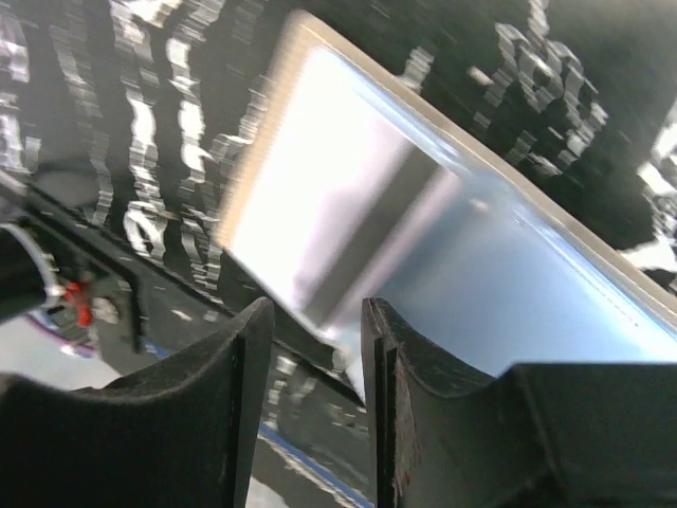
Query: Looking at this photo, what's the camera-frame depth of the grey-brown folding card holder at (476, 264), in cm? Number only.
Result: 13.2
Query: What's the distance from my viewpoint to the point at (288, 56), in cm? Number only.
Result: 14.3
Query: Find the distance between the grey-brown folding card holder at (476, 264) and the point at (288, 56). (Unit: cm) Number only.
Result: 9.5
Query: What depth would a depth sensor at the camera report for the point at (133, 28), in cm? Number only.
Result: 17.6
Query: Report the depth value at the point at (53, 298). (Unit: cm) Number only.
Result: 29.2
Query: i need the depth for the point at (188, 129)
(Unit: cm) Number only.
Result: 18.2
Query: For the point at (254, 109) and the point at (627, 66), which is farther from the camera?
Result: point at (254, 109)
